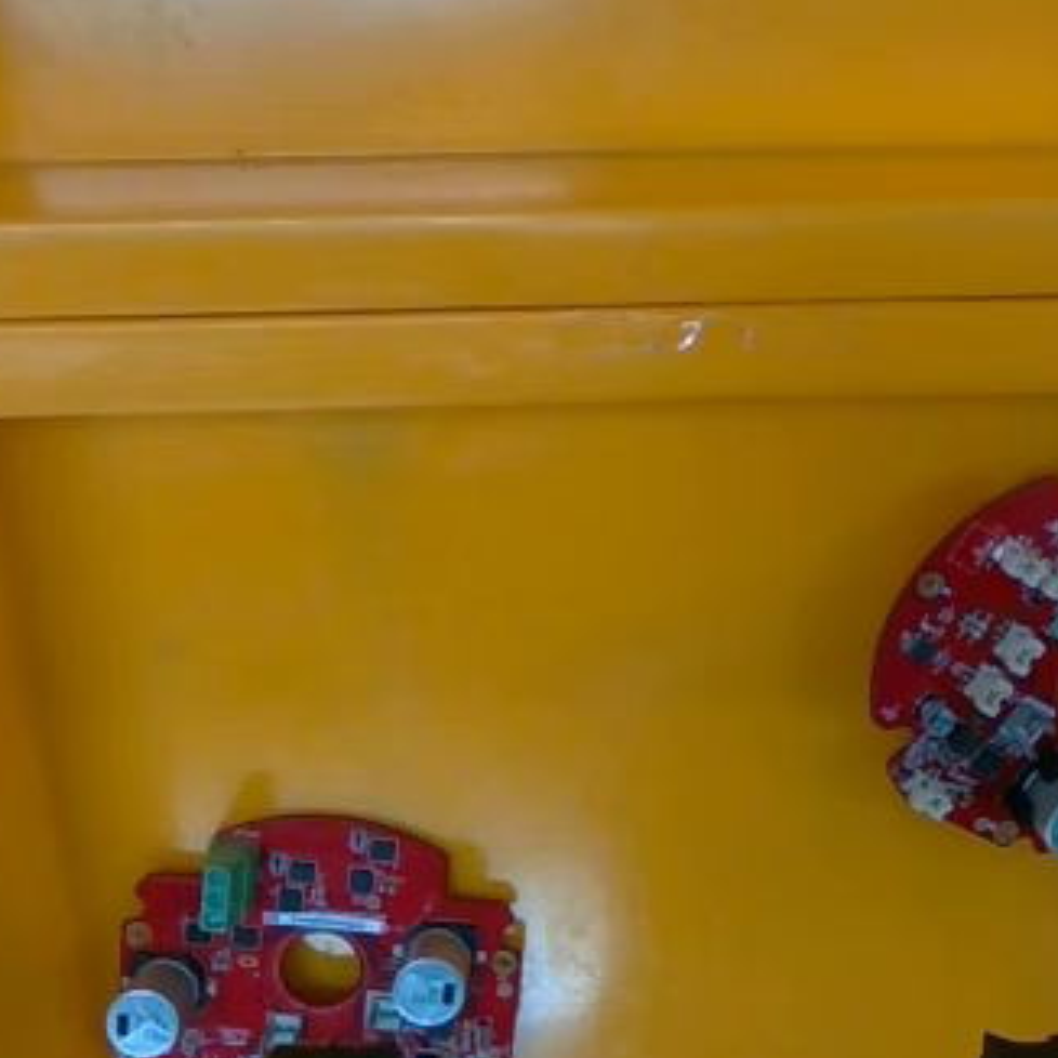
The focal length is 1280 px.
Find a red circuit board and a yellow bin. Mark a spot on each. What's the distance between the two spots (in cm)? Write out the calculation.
Red circuit board: pixel (374, 887), depth ≈ 29.3 cm
Yellow bin: pixel (553, 339), depth ≈ 19.8 cm
Gap across the image ≈ 12.7 cm
Depth gap = 29.3 - 19.8 = 9.5 cm
Straight-line distance = √(gap across the image² + depth gap²) = √(12.7² + 9.5²) = 15.9 cm
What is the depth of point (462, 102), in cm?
24.8
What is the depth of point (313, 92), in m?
0.246
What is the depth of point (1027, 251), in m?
0.197
